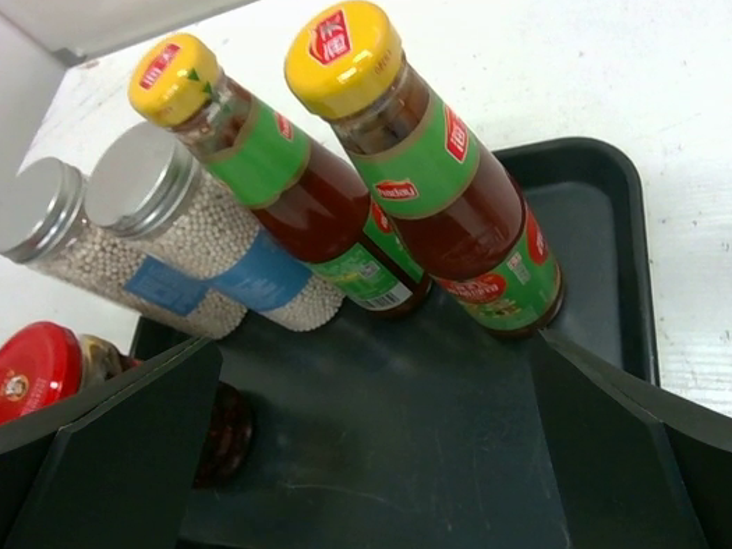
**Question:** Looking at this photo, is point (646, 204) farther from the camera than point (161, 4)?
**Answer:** no

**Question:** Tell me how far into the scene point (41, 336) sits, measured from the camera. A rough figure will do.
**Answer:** 26 centimetres

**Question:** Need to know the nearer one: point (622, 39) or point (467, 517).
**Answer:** point (467, 517)

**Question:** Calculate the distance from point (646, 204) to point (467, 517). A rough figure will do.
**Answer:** 19 centimetres

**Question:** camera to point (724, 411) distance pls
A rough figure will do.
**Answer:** 23 centimetres

